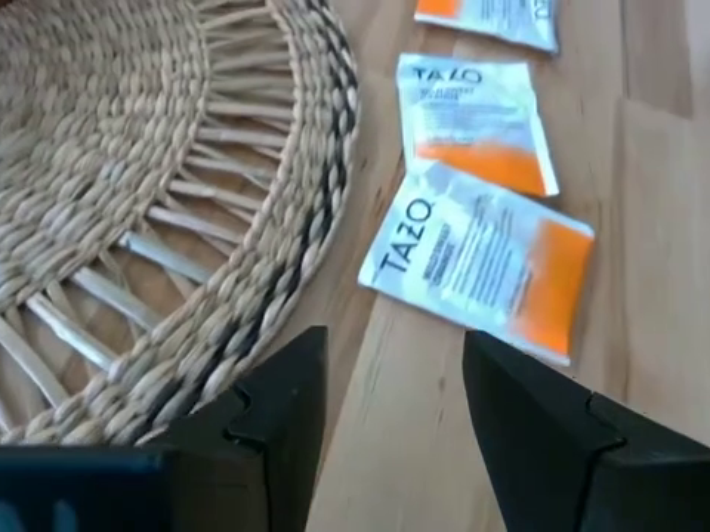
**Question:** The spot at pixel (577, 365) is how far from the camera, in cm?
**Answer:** 17.3 centimeters

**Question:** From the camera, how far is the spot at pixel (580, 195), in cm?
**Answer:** 21.1 centimeters

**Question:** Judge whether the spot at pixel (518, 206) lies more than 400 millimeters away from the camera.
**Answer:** No

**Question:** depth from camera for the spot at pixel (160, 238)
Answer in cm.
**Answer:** 17.2 centimeters

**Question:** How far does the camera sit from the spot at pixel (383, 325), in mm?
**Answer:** 169 millimeters

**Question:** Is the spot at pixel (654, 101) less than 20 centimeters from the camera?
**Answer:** No

